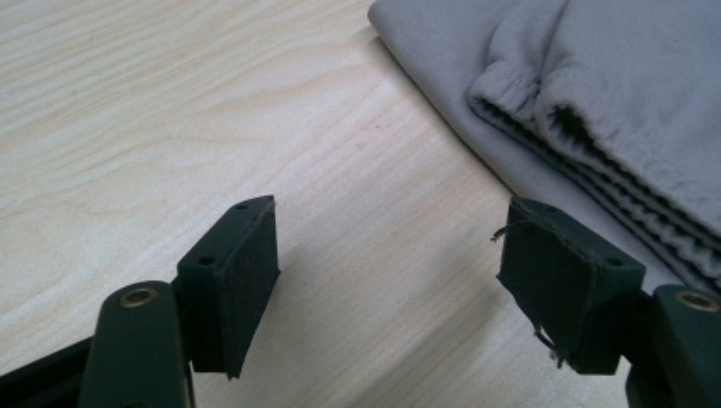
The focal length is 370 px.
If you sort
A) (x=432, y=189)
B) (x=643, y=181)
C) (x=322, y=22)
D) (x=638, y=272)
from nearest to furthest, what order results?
(x=638, y=272), (x=643, y=181), (x=432, y=189), (x=322, y=22)

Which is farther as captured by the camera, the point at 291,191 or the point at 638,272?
the point at 291,191

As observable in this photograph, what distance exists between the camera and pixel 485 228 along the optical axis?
119 millimetres

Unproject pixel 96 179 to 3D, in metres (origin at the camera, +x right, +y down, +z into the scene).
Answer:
(-0.087, -0.008, 0.120)

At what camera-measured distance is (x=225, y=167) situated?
0.124 m

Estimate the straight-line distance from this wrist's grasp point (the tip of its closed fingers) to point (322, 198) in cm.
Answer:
2.5

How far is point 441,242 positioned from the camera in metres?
0.116

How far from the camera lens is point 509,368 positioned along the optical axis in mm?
102

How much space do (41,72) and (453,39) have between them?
154 millimetres

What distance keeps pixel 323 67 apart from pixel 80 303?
112 millimetres

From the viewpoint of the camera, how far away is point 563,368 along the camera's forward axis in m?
0.103

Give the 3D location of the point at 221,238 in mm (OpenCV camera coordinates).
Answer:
(-28, 7, 73)

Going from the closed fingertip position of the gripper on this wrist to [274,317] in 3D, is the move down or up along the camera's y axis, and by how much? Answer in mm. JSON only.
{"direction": "down", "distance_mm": 25}

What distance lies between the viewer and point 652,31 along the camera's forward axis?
0.129 metres

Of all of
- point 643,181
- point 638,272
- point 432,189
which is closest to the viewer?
point 638,272

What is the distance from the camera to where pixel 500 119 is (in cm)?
12.3

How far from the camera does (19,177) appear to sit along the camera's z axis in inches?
4.71

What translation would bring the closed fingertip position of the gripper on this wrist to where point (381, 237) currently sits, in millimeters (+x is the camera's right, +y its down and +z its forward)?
(-3, 3, 3)

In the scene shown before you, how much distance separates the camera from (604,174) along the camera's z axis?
0.355 ft

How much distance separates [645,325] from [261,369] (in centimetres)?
8.7

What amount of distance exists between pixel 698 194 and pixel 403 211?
0.264 ft

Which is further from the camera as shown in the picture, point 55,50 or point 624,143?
point 55,50

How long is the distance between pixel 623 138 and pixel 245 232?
0.101 meters

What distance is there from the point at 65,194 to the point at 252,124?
0.063 m

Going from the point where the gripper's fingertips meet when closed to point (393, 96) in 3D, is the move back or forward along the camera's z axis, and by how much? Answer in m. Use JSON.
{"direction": "forward", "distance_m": 0.026}

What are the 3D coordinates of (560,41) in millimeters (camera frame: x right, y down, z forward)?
(61, -50, 112)
